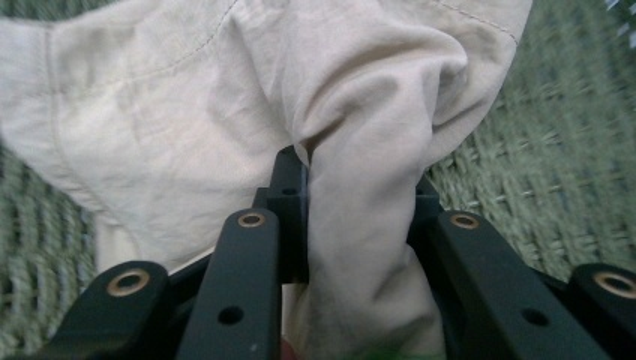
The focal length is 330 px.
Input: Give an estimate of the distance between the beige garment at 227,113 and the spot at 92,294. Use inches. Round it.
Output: Roughly 4 in in a straight line.
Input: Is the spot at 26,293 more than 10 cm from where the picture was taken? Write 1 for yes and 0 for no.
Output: 1
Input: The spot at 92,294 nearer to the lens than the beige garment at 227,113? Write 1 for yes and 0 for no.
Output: 1
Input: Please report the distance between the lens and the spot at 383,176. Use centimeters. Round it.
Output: I'd say 8 cm.
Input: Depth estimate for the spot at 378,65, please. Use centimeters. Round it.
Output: Somewhere near 9 cm.
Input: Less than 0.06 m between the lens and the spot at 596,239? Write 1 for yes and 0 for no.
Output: 0
